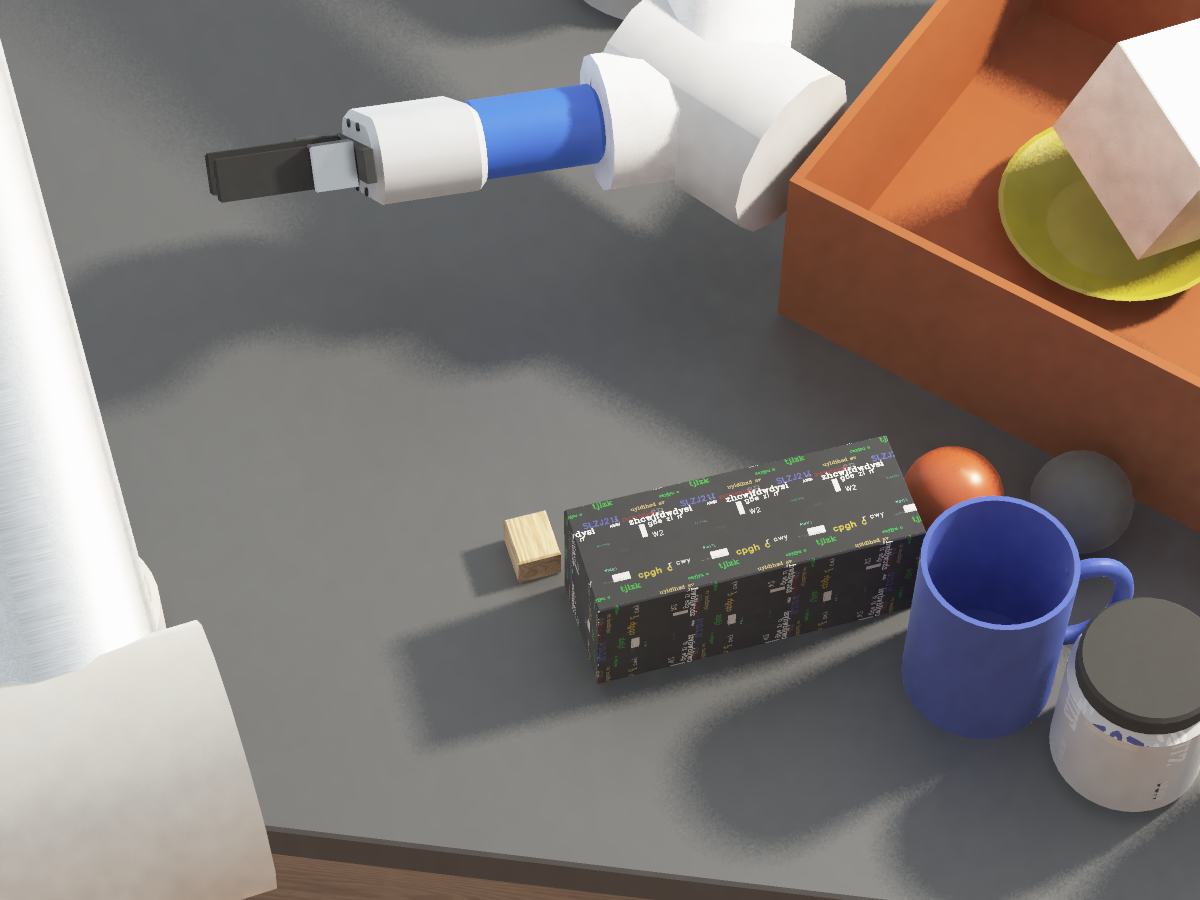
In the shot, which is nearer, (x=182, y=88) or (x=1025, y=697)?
(x=1025, y=697)

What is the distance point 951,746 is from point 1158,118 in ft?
1.226

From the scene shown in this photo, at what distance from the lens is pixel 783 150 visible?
1.667 metres

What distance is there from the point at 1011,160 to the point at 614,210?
23.9cm

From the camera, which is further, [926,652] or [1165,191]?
[1165,191]

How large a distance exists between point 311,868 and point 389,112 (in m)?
1.111

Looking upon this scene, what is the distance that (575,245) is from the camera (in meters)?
1.781

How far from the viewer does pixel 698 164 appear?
1659 mm

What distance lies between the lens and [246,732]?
1591 mm

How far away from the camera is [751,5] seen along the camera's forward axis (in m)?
1.662

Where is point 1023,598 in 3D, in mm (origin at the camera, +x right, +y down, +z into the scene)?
(227, 80, 1607)

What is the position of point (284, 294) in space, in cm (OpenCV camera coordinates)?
(-18.5, -9.1, 175.8)

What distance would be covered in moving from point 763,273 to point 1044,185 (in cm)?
18.0

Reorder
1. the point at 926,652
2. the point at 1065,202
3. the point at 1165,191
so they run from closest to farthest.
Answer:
the point at 926,652 < the point at 1165,191 < the point at 1065,202

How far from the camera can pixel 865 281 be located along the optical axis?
5.513 ft

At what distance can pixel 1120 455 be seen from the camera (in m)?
1.658

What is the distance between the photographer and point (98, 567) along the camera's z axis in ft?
2.787
